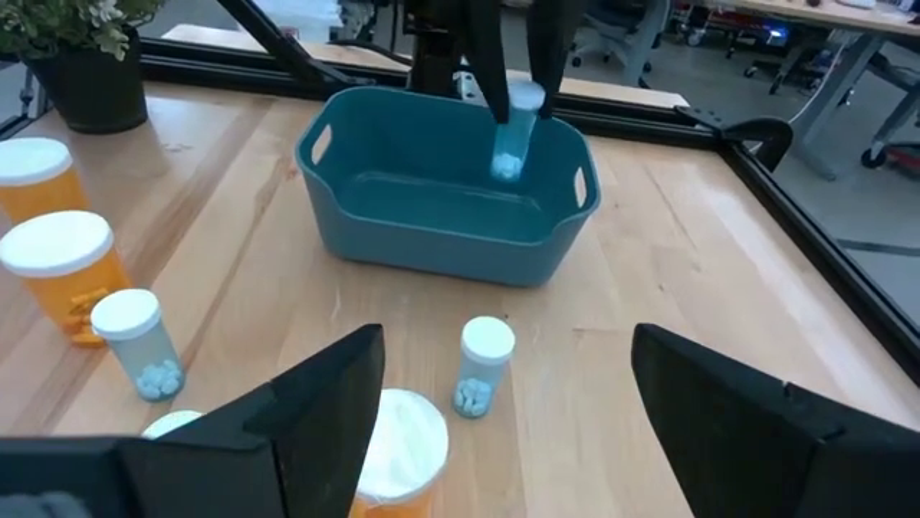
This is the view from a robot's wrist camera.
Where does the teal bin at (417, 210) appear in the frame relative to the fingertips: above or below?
above
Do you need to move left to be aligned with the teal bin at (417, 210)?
yes
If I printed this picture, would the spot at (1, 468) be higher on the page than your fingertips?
no
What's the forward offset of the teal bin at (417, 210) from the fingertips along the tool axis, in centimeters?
29.2 cm
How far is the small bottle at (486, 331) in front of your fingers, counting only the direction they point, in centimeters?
10.9 cm
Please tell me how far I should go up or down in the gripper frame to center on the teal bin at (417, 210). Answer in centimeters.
down by 4.4 cm
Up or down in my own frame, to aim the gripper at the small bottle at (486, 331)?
down
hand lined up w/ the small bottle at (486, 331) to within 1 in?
no
